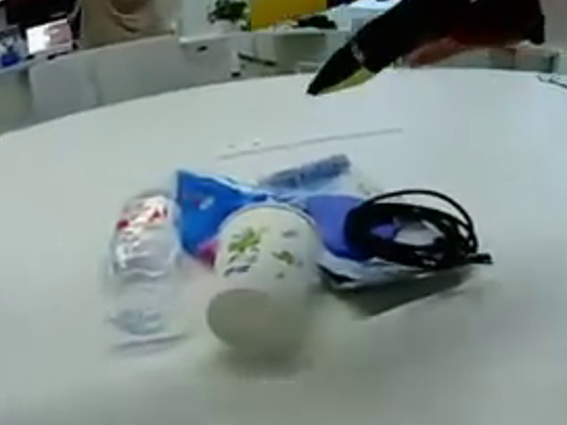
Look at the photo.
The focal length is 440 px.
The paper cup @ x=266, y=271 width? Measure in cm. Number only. 6
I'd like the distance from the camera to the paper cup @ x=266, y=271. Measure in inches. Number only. 10
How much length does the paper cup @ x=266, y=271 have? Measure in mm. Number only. 100
